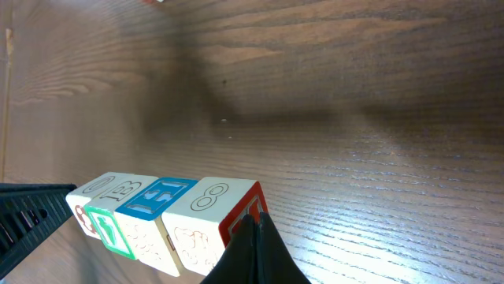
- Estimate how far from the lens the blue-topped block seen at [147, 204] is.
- ~11.4 cm
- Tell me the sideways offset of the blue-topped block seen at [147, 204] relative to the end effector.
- left by 4.5 cm
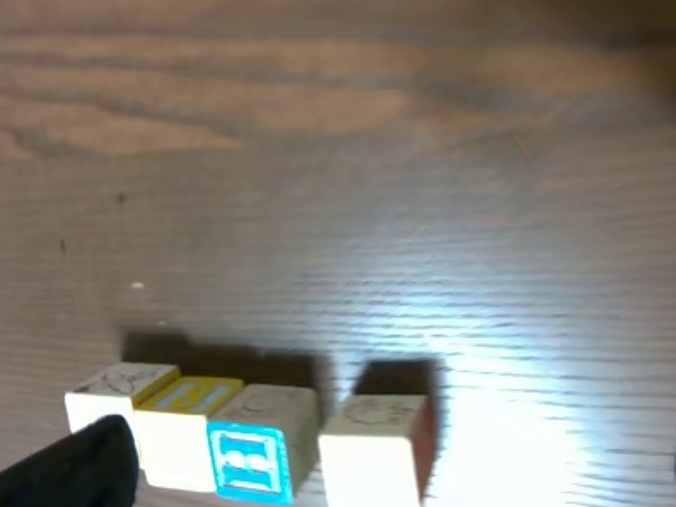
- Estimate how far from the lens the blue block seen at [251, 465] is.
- ~19.1 cm
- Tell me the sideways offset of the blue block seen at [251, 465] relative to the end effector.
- left by 5.0 cm
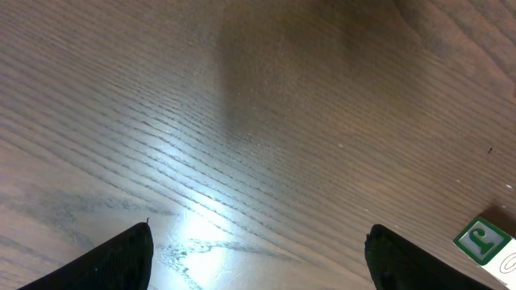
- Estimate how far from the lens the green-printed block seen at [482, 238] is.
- ~20.1 cm
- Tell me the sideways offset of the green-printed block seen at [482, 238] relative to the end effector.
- right by 17.4 cm
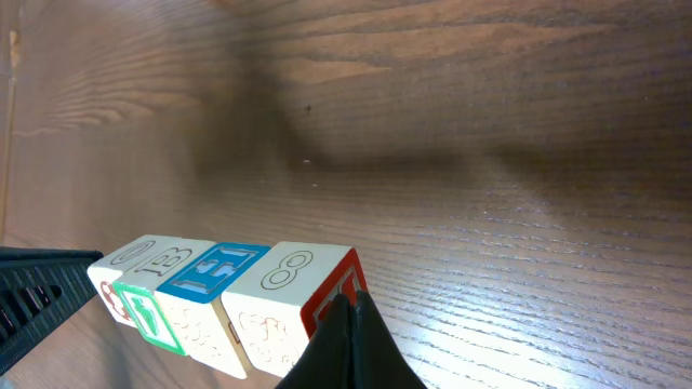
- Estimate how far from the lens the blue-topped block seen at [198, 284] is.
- ~10.9 cm
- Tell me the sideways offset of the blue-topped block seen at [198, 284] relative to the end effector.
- left by 4.5 cm
